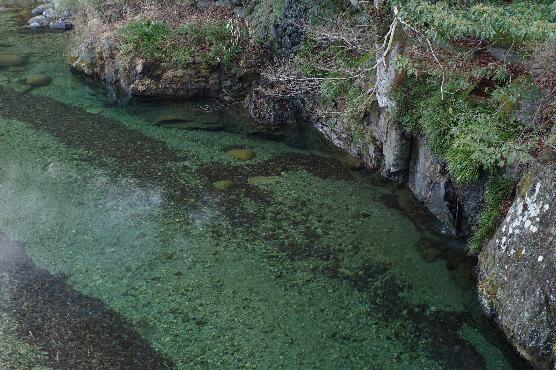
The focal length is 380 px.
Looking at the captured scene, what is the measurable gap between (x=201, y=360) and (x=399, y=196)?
4431mm

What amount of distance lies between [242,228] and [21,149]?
497cm

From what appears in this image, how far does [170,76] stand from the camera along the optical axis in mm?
10227

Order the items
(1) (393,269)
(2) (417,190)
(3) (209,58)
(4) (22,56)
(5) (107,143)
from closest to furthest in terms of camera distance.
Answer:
(1) (393,269), (2) (417,190), (5) (107,143), (3) (209,58), (4) (22,56)

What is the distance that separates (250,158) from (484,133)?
446 cm

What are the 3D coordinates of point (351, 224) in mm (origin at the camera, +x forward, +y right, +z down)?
(6051, 1169, 622)

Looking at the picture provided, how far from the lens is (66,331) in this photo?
4129 mm

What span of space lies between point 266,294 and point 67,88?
9.03 meters

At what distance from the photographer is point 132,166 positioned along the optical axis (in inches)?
291

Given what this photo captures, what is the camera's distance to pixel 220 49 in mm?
10188

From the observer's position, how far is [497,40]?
5973mm

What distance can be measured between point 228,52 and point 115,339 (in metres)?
7.95

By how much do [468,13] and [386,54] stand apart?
6.56ft

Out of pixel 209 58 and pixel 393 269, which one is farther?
pixel 209 58

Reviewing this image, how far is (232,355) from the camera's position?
401 cm

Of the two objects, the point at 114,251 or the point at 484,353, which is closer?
the point at 484,353

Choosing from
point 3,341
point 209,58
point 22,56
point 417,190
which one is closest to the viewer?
point 3,341

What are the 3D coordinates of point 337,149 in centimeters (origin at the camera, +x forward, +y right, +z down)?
(852, 133, -80)

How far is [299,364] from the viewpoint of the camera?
3949 mm

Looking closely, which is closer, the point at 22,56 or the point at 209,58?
the point at 209,58

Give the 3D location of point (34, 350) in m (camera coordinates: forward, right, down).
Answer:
(3.88, -2.47, 1.68)

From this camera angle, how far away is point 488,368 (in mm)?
3953

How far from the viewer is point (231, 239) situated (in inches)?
223
